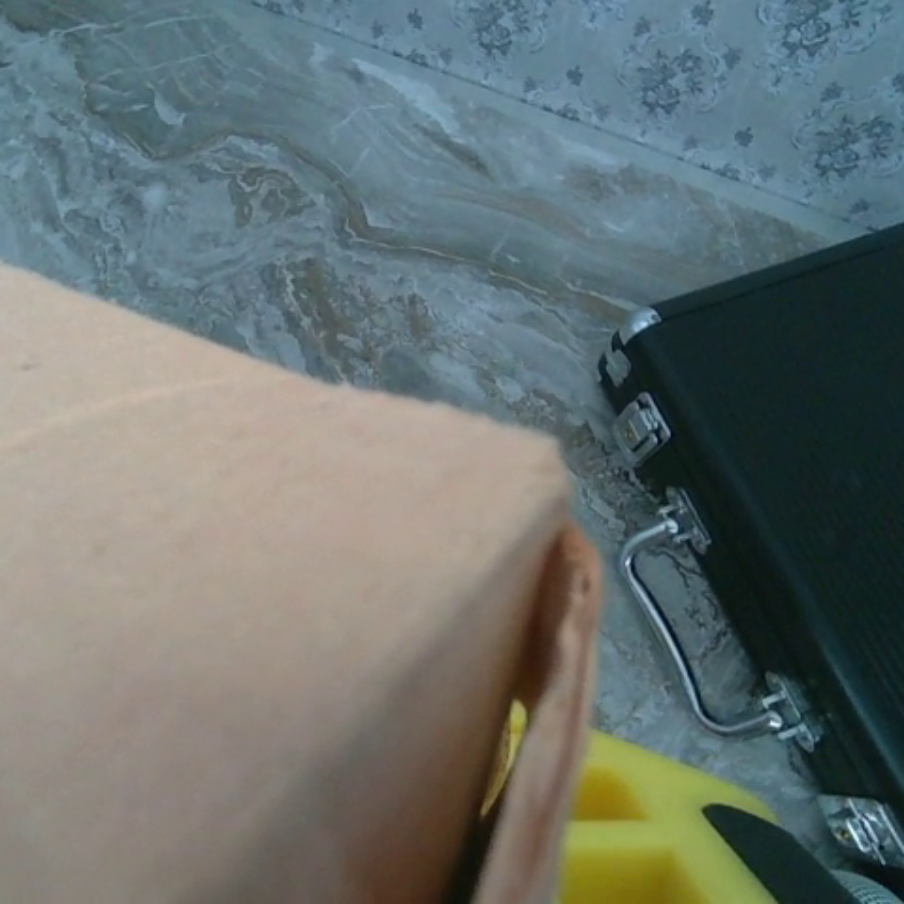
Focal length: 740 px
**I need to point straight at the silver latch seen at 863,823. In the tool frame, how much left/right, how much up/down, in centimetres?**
20 cm to the right; 19 cm down

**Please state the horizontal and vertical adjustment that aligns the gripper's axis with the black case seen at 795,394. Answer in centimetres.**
20 cm to the right; 5 cm down

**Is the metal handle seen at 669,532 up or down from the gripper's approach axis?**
down

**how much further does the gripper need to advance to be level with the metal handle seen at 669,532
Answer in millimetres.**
235 mm

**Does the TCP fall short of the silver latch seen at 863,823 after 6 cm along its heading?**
yes

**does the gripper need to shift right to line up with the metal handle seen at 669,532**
yes

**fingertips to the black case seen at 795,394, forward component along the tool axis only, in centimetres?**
25 cm

